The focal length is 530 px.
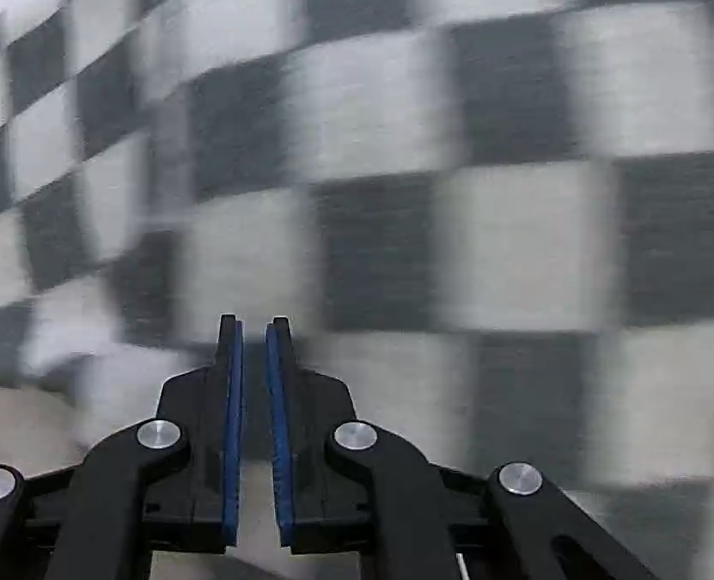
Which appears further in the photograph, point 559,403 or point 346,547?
point 559,403

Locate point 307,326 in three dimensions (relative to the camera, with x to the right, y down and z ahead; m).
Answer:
(-0.015, 0.011, 0.164)

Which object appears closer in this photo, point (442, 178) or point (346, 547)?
point (346, 547)

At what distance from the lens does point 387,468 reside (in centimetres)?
8.1

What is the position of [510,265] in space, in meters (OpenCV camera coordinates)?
(0.044, -0.006, 0.148)

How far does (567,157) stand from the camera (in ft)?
0.466

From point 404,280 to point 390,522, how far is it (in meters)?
0.094

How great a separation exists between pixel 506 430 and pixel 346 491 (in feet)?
0.253

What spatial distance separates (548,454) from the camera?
0.141 metres

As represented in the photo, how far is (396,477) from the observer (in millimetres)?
79

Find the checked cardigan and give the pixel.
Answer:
(419,124)

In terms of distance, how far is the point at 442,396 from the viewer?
0.151 m

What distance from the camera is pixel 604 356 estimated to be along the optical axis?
141 mm

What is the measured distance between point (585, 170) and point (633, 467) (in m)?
0.090

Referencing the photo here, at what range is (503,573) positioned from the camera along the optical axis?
0.224ft

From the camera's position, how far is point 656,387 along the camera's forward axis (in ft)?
0.459
